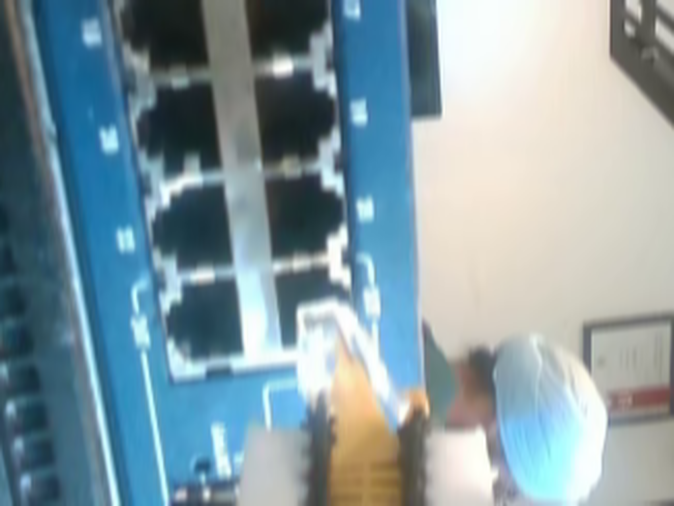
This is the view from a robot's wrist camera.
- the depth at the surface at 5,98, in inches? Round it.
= 6
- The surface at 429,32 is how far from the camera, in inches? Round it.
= 108
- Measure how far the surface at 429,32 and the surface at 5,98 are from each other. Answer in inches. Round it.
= 104
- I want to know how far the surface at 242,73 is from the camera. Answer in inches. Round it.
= 6
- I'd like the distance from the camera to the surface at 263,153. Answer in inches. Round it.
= 6
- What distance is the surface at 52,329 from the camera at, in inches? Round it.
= 6
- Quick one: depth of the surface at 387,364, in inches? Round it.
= 7
